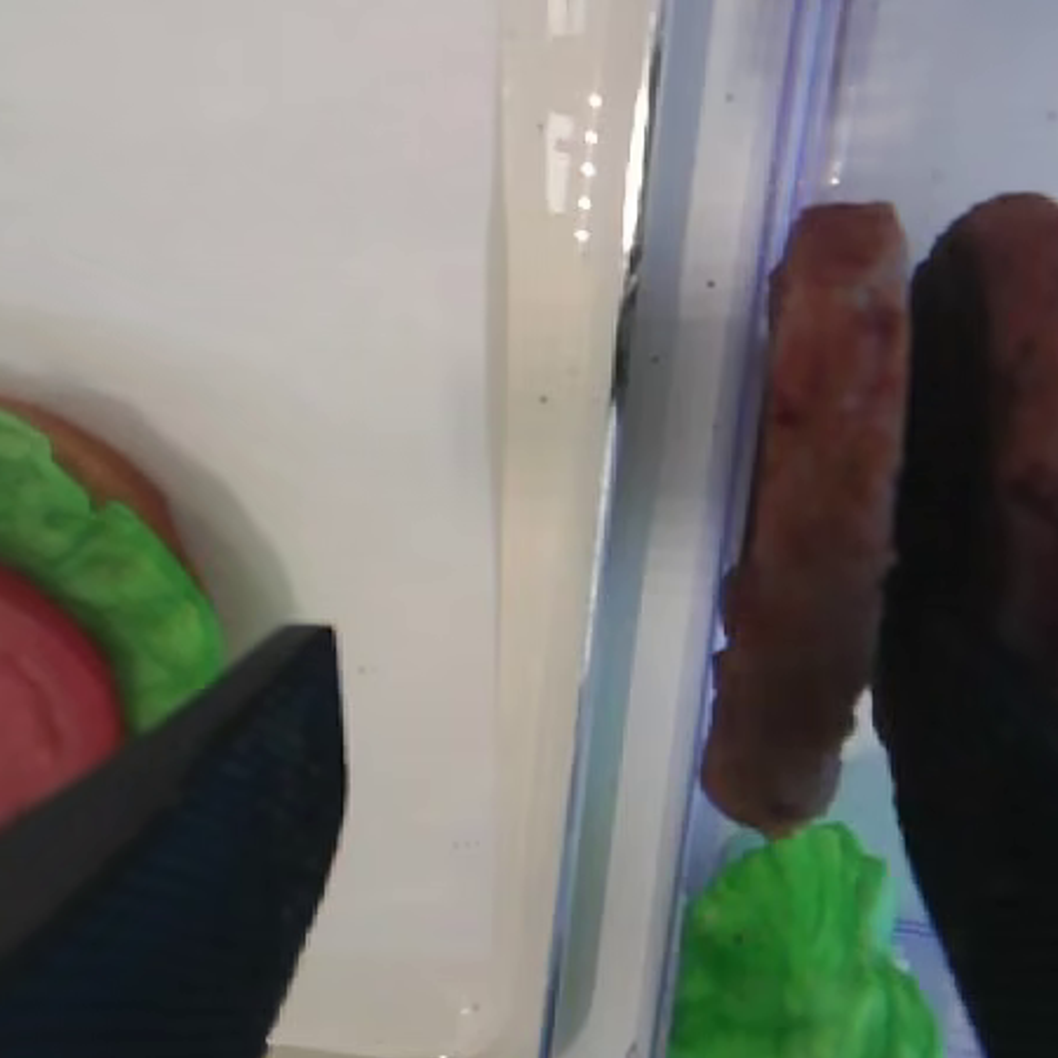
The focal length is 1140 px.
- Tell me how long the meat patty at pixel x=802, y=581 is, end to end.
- Approx. 8.1 centimetres
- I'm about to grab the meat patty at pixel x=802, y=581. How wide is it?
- Approx. 1.6 centimetres
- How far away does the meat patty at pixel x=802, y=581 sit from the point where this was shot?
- Approx. 12.4 centimetres
